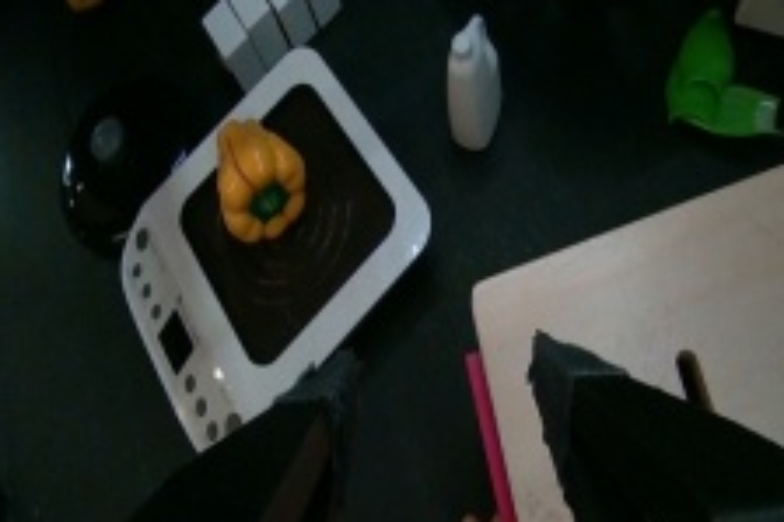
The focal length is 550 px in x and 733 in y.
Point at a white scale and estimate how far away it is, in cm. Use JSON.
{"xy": [229, 327], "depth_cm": 34.0}
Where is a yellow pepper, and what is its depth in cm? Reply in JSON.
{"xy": [260, 176], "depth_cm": 31.2}
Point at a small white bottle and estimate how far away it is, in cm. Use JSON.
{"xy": [474, 75], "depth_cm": 32.5}
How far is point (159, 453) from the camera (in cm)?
36.1
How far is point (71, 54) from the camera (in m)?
0.467
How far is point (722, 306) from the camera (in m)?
0.216
